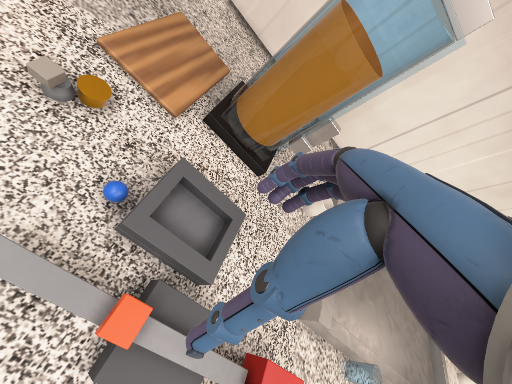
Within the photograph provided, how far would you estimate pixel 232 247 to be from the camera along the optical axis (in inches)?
24.37

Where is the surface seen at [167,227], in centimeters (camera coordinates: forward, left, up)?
(48.6, 19.3, -7.7)

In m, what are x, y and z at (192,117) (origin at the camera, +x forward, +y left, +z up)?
(0.664, 0.189, 0.222)

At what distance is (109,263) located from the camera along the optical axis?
0.422 m

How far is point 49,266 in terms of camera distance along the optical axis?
0.314 metres

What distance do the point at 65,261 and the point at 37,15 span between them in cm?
51.5

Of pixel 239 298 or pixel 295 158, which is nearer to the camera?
pixel 239 298

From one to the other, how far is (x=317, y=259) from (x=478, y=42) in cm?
121.5

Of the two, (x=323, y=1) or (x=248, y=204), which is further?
(x=323, y=1)

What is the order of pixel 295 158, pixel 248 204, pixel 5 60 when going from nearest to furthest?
1. pixel 295 158
2. pixel 5 60
3. pixel 248 204

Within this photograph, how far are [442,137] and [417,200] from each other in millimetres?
1339

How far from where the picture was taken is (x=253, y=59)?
39.27 inches

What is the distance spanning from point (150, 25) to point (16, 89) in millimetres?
395

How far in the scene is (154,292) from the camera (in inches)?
16.28

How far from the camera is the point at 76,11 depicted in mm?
527

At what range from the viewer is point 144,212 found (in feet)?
1.411

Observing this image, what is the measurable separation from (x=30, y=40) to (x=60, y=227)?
1.264 ft

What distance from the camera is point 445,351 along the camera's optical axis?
6.0 cm

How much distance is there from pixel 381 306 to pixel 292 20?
54.35 inches

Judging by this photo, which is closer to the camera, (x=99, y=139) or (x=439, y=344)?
(x=439, y=344)

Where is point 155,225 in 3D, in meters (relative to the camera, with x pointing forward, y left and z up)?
(0.436, 0.197, -0.066)

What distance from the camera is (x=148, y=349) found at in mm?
362

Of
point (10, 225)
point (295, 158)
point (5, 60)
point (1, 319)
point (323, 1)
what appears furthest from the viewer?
point (323, 1)
